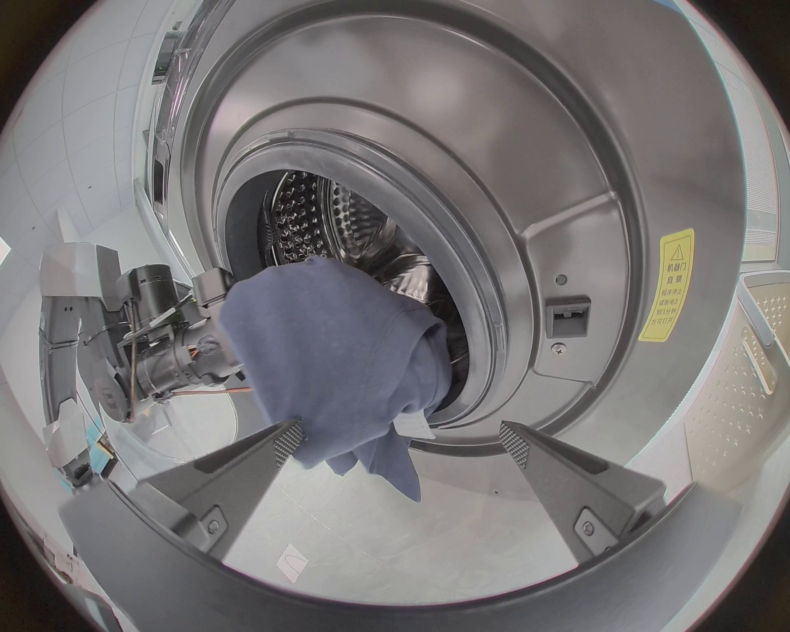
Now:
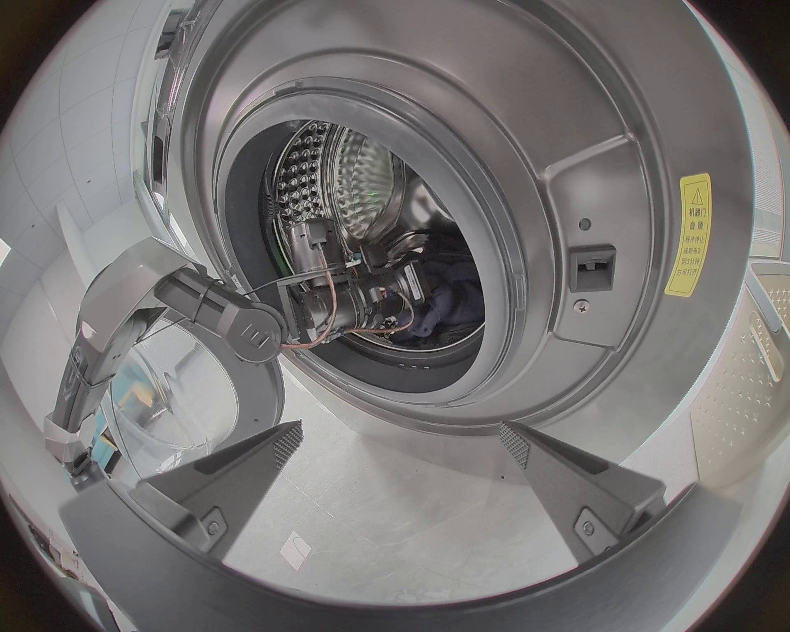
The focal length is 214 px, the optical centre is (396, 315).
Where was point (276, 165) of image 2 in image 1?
[274, 196]
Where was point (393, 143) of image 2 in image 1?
[381, 203]
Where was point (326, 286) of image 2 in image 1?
moved
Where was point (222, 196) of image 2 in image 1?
[222, 227]
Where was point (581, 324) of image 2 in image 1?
[559, 363]
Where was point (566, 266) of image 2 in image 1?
[543, 314]
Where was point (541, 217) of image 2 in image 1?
[519, 272]
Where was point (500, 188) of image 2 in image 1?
[480, 246]
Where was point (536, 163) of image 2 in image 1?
[517, 222]
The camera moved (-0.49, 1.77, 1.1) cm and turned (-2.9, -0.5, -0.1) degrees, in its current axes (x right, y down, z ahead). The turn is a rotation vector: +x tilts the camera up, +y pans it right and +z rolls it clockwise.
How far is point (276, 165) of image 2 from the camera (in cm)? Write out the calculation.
Same point in image 1: (274, 196)
Lens distortion: too large to triangulate
Estimated depth ≈ 18.5 cm
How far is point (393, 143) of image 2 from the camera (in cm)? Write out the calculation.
Same point in image 1: (381, 203)
Lens distortion: too large to triangulate
Estimated depth ≈ 7.8 cm
